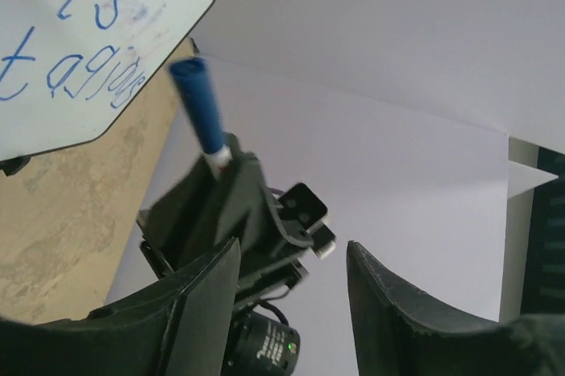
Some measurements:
sideways move needed to align with the whiteboard at (70, 54)? I need it in inches.
left 8.6
Estimate the distance from the camera to the marker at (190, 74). I need it in inches.
3.9
By how much, and which way, is the marker off to the side of the gripper? I need it in inches.
left 1.1
